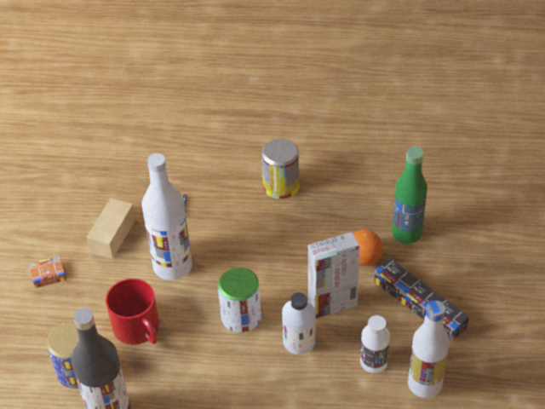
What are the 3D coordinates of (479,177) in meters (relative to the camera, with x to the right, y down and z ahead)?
(0.426, -0.055, 2.298)

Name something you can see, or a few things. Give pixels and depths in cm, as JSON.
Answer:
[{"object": "bottle", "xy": [429, 353], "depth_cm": 186.1}]

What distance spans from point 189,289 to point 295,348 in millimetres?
252

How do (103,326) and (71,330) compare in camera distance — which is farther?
(103,326)

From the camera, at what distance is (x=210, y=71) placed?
2.529m

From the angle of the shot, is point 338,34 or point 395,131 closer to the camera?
point 395,131

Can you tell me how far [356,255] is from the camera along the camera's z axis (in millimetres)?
1976

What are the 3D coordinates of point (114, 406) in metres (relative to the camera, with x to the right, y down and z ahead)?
(-0.267, 0.340, 1.882)

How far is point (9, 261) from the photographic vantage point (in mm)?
2191

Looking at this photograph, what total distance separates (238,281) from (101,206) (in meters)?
0.417

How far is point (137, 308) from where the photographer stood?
2103mm

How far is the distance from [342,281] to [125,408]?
0.447 metres

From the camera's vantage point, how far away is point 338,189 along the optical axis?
90.08 inches

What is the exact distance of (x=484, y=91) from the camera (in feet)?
8.077

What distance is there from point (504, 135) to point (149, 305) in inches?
33.32

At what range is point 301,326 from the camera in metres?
1.965

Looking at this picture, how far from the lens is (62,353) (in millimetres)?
1918

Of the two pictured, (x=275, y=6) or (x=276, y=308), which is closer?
(x=276, y=308)
